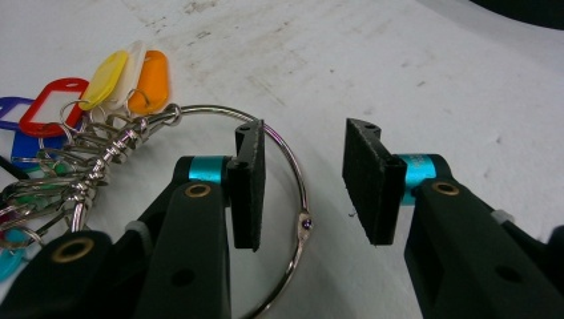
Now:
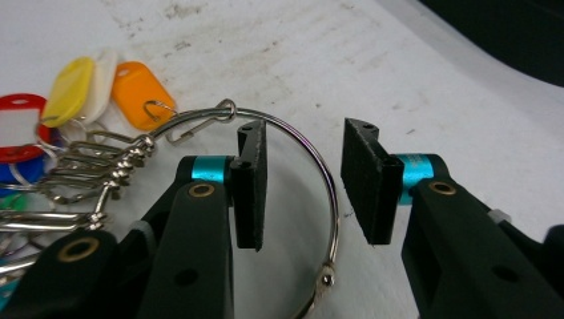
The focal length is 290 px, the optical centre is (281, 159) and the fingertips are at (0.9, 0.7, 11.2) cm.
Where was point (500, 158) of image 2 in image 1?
[510, 98]
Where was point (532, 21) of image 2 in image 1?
out of view
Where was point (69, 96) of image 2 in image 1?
[102, 84]
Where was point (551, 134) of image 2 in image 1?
[557, 72]
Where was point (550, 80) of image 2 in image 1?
[550, 25]
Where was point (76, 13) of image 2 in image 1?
[107, 19]
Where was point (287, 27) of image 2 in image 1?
[296, 8]
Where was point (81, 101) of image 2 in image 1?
[110, 89]
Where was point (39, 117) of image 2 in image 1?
[77, 101]
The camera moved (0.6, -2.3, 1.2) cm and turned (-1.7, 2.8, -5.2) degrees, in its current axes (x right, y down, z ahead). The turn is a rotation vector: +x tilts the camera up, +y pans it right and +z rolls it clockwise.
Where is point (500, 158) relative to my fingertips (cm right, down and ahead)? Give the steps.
In image 1: (510, 98)
Lens distortion: small
Corrected for the turn = (510, 98) rotated by (1.7, -2.8, 5.2) degrees = (494, 111)
Parallax in y = 111 - 158 = -47 px
Pixels from centre = 111 - 159 = -48 px
Depth = (focal length * move down - pixels from centre * move ahead) / parallax = (290 * (-2.3) - (-48) * 1.2) / (-47) = (-667 - (-57.6)) / (-47) = -609.4 / (-47) = 13.0 cm
Right of the camera = (x - centre x) * depth / focal length = (500 - 281) * 13.0 / 290 = 9.8 cm
Down from the camera = (y - centre y) * depth / focal length = (158 - 159) * 13.0 / 290 = 0.0 cm
Offset = (right, down, depth) - fingertips = (9.8, 0.0, 13.0) - (0.9, 0.7, 11.2) = (8.9, -0.7, 1.8) cm
Would the fingertips close on that exact spot? no
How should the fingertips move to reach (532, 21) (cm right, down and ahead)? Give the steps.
In image 1: out of view, so can't triangulate
Depth ~ 13.6 cm
Right of the camera = (x - centre x) * depth / focal length = (532 - 281) * 13.6 / 290 = 11.8 cm
Down from the camera = (y - centre y) * depth / focal length = (21 - 159) * 13.6 / 290 = -6.5 cm
Offset = (right, down, depth) - fingertips = (11.8, -6.5, 13.6) - (0.9, 0.7, 11.2) = (10.9, -7.2, 2.4) cm
Would the fingertips close on that exact spot? no
